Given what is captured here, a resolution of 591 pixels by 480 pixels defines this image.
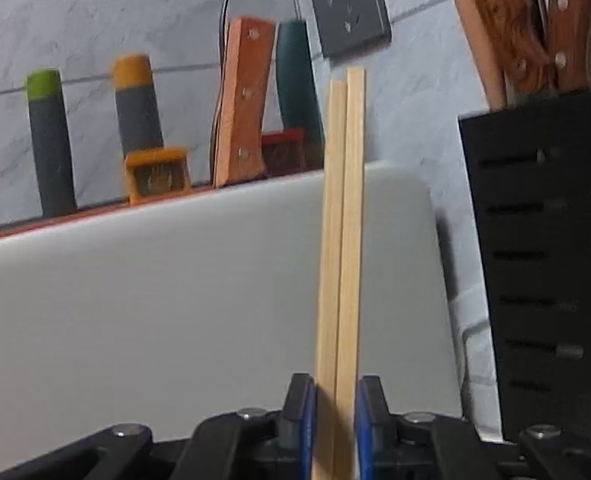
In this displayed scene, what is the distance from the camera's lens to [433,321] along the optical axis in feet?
1.316

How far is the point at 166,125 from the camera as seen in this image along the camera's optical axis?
447 mm

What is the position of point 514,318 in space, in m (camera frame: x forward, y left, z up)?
(0.321, -0.130, -0.046)

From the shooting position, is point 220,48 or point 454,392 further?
point 220,48

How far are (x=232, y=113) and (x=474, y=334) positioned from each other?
0.242m

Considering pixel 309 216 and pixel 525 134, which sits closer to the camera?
pixel 525 134

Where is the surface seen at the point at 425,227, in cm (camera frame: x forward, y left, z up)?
(39.7, -9.2, 0.9)

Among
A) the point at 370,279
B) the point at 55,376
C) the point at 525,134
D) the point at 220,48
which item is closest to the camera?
the point at 55,376

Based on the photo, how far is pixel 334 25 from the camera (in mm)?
464

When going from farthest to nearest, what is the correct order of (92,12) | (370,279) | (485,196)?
(92,12)
(370,279)
(485,196)

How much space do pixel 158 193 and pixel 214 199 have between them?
0.044m

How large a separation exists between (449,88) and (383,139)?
84 millimetres

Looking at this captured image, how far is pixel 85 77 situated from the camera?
1.351 feet

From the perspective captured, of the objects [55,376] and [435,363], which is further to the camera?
[435,363]

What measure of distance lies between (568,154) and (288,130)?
0.585 ft

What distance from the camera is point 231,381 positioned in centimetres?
31.4

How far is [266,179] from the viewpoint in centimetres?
34.1

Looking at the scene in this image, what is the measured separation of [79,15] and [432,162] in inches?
11.86

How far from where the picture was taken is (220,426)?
95 millimetres

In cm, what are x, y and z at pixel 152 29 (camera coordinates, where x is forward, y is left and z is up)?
(44.0, 12.0, 17.4)

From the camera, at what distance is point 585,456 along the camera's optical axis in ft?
0.243

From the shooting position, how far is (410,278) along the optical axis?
0.389 meters

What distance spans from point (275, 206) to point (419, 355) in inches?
6.07
